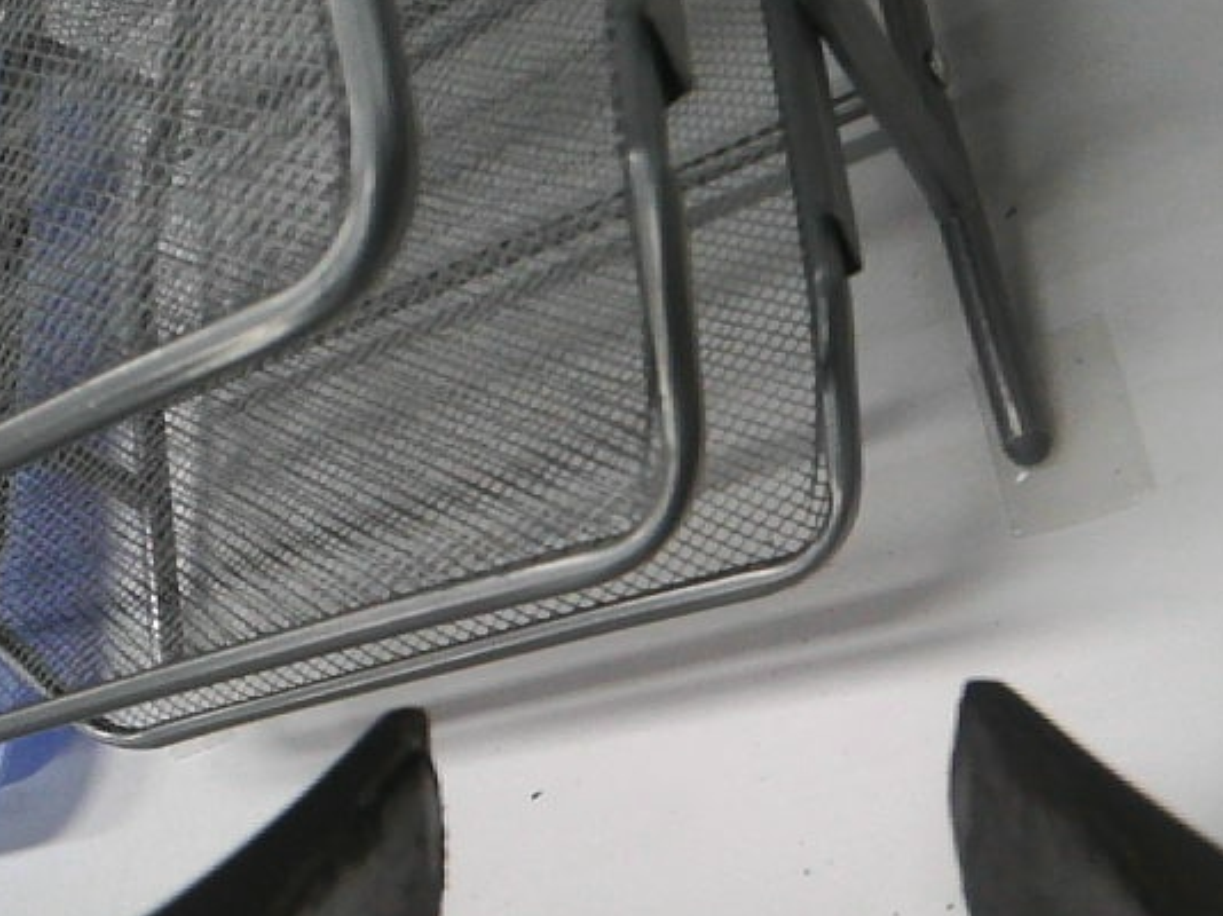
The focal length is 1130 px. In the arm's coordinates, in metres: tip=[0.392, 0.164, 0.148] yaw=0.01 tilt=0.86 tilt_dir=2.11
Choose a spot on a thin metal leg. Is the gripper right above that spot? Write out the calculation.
Thin metal leg: at (974, 294)
Going straight down, the gripper lands at: (1056, 831)
Offset right in the image ≈ 0.001 m
Offset up in the image ≈ 0.112 m
Image right, in the arm's axes = (cos(yaw), sin(yaw)) = (cos(0.01), sin(0.01)) = (1.000, 0.010)
Image up, in the arm's axes = (-sin(yaw), cos(yaw)) = (-0.010, 1.000)
Move = offset right × image right + offset up × image up = 0.001 × (1.000, 0.010) + 0.112 × (-0.010, 1.000) = (0.000, 0.112) m
New position = tip + move = (0.392, 0.164) + (0.000, 0.112) = (0.392, 0.276) m
Length of the move = √(0.000² + 0.112²) = 0.112 m
Lined up (within 0.02 m)? 0.112 ≥ 0.02, so no
